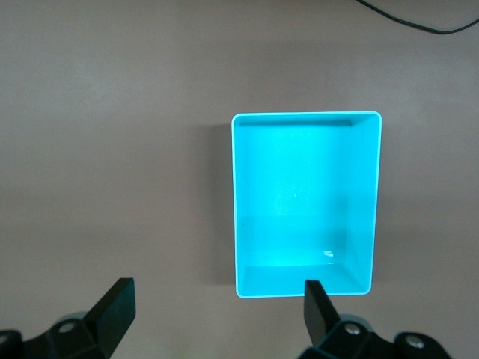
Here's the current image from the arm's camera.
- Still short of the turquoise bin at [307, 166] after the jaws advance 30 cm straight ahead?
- yes
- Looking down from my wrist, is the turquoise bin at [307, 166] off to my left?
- no
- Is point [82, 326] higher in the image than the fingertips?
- no
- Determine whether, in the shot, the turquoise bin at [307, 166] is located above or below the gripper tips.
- above
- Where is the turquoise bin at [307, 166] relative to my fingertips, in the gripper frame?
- right by 14.0 cm; up by 4.1 cm; forward by 39.6 cm
